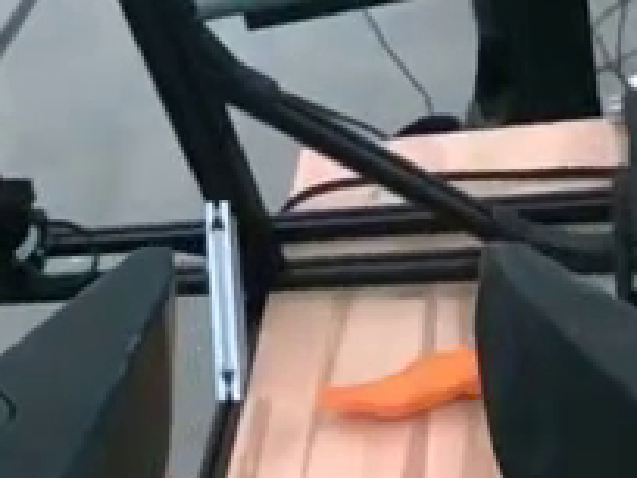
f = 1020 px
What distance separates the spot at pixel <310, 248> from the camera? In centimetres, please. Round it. 88 centimeters.
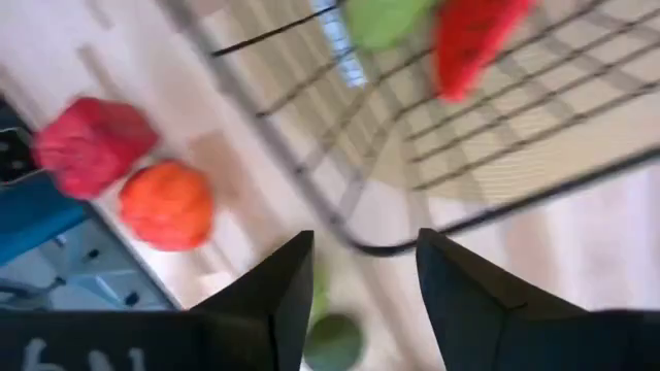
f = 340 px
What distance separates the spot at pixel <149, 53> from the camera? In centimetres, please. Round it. 25 centimeters.
